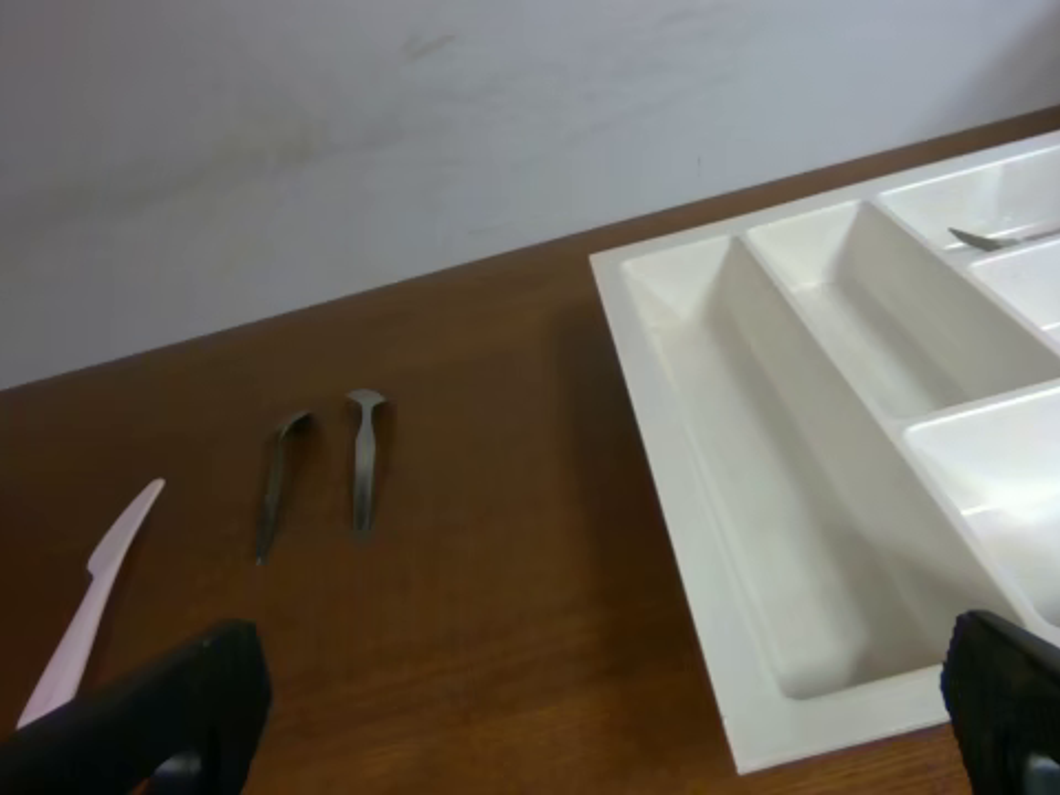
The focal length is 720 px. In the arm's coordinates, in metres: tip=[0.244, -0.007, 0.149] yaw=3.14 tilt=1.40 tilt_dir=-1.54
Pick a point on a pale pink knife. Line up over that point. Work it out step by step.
Pale pink knife: at (58, 685)
Spot straight below the gripper: below the picture
Offset right in the picture ≈ -0.297 m
Offset up in the picture ≈ 0.131 m
Picture right, in the arm's axes = (cos(yaw), sin(yaw)) = (cos(3.14), sin(3.14)) = (-1.000, 0.002)
Picture up, in the arm's axes = (-sin(yaw), cos(yaw)) = (-0.002, -1.000)
Move = offset right × picture right + offset up × picture up = -0.297 × (-1.000, 0.002) + 0.131 × (-0.002, -1.000) = (0.297, -0.132) m
Target = tip + move = (0.244, -0.007) + (0.297, -0.132) = (0.541, -0.139) m
Length of the move = √(0.297² + (-0.132)²) = 0.325 m
Already lined up (within 0.02 m)? 0.325 ≥ 0.02, so no
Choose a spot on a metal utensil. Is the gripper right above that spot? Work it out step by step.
Metal utensil: at (361, 396)
Spot straight below the gripper: below the picture
Offset right in the picture ≈ -0.204 m
Offset up in the picture ≈ 0.328 m
Picture right, in the arm's axes = (cos(yaw), sin(yaw)) = (cos(3.14), sin(3.14)) = (-1.000, 0.002)
Picture up, in the arm's axes = (-sin(yaw), cos(yaw)) = (-0.002, -1.000)
Move = offset right × picture right + offset up × picture up = -0.204 × (-1.000, 0.002) + 0.328 × (-0.002, -1.000) = (0.203, -0.328) m
Target = tip + move = (0.244, -0.007) + (0.203, -0.328) = (0.447, -0.335) m
Length of the move = √(0.203² + (-0.328)²) = 0.386 m
Lined up (within 0.02 m)? 0.386 ≥ 0.02, so no
